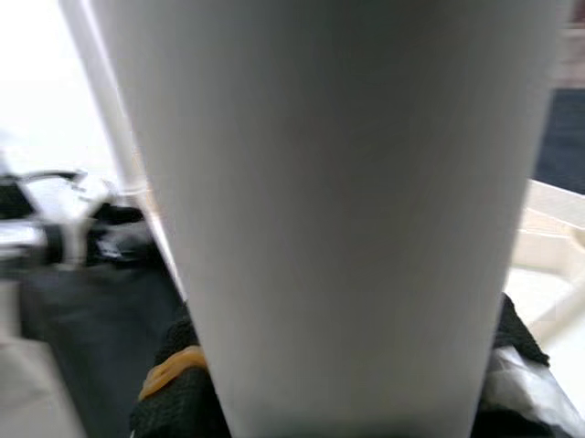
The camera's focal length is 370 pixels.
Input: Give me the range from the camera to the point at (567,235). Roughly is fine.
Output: Estimated at 31 centimeters.
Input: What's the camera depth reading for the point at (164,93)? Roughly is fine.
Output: About 4 centimeters.
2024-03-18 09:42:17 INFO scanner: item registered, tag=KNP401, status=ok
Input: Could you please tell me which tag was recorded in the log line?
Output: The recorded tag is KNP401.
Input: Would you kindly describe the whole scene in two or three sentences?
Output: A large, smooth grey object that narrows towards the bottom fills the middle of the view, between two black textured fingers at the lower edge. On the left is a blurry mix of metallic and black shapes above something dark, with a bright area behind. On the right are pale surfaces and a dark patch, also out of focus.
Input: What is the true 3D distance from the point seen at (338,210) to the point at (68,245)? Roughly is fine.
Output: 41 centimeters
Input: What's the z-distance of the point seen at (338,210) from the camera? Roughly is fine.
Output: Approximately 4 centimeters.
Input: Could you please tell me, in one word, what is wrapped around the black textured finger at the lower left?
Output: Band
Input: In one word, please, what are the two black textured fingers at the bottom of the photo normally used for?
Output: Grasping
